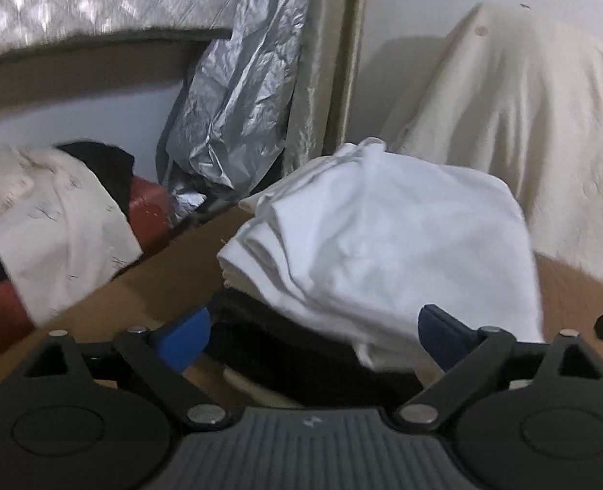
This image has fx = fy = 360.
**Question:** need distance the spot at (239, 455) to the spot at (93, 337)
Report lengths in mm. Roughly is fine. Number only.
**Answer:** 439

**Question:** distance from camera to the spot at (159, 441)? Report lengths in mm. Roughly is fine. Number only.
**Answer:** 53

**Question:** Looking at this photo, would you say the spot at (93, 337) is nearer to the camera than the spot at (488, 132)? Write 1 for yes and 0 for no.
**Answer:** 1

